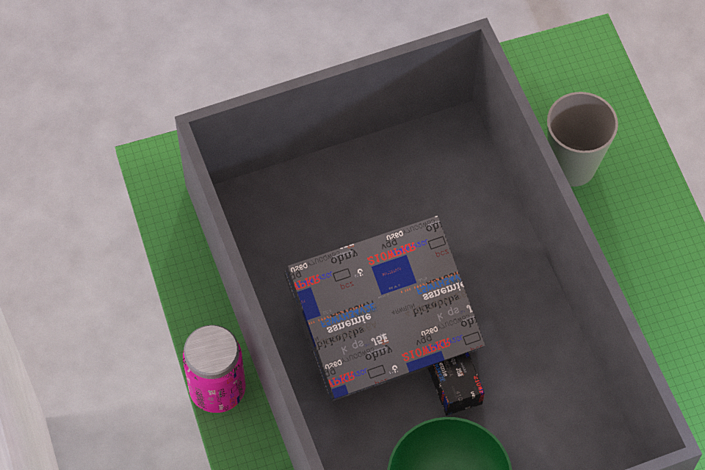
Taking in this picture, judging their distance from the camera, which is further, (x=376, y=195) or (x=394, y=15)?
(x=394, y=15)

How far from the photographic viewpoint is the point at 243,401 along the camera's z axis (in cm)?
211.9

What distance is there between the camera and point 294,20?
131.69 inches

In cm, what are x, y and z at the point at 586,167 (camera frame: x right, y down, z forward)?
(28.9, -8.4, 219.6)

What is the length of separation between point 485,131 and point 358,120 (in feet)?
0.557

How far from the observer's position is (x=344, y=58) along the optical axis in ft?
10.853

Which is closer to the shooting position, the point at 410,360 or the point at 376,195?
the point at 410,360

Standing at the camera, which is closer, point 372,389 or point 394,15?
point 372,389

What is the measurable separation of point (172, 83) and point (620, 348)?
4.800 ft

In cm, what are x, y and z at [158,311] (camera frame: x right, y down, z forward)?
(-33.6, 13.1, 307.1)

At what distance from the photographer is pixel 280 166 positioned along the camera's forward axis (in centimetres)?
226.1

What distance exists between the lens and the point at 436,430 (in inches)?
81.80

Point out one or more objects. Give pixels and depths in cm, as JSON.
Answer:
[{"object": "jar", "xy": [214, 369], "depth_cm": 201.1}, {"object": "box", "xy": [383, 308], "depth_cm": 208.6}]

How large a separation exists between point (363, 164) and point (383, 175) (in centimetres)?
3.1

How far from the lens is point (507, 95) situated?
7.024ft

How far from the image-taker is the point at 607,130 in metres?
2.203

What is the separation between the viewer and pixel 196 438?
9.730 ft

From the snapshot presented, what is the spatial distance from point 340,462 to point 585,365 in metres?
0.320
